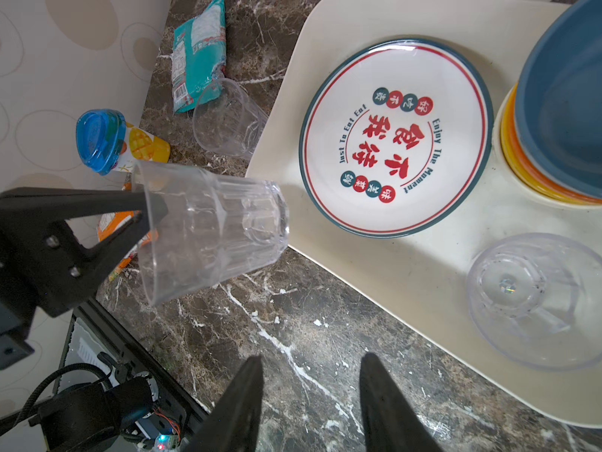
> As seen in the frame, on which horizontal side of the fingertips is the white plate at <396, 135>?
right
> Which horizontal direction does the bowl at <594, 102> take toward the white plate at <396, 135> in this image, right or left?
left
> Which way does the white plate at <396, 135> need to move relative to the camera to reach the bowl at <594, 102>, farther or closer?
closer
